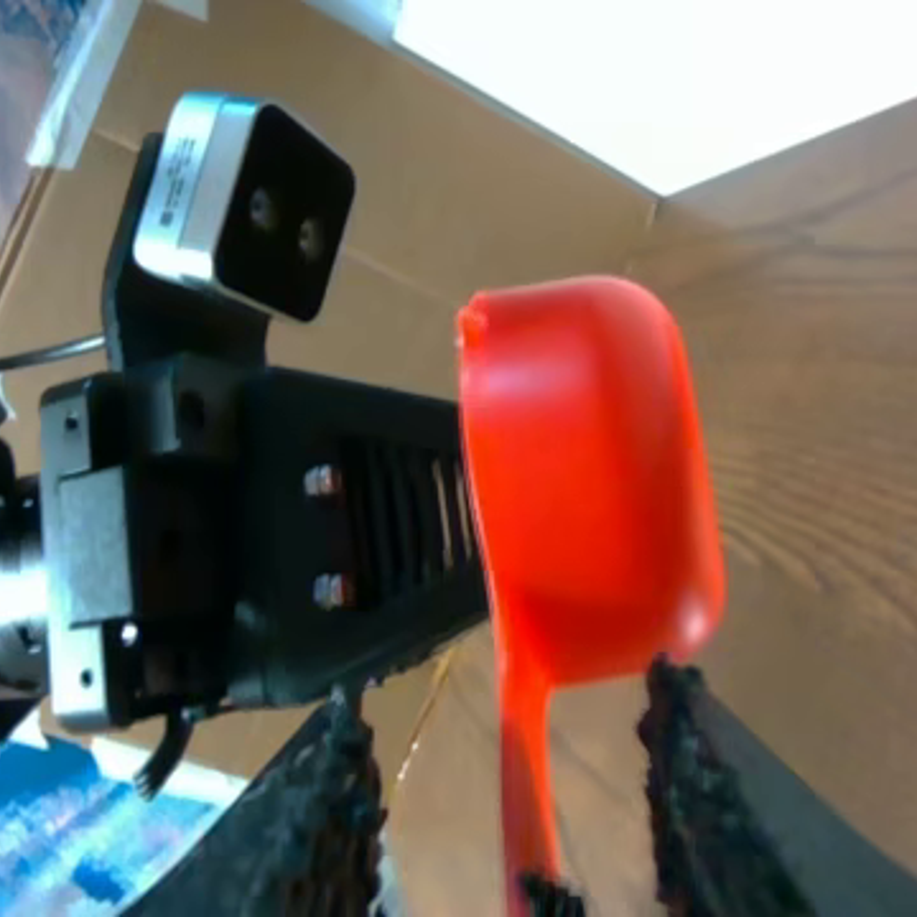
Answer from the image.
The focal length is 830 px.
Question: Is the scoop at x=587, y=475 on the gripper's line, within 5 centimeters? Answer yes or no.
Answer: Yes

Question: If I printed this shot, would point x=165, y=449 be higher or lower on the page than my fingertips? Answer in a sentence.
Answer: In the shot, point x=165, y=449 appears higher than the fingertips.

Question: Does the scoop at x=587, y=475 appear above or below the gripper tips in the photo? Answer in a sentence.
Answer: The scoop at x=587, y=475 appears above the gripper tips in the photo.

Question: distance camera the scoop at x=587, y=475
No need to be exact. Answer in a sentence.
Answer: The range from the camera to the scoop at x=587, y=475 is 11 centimeters.

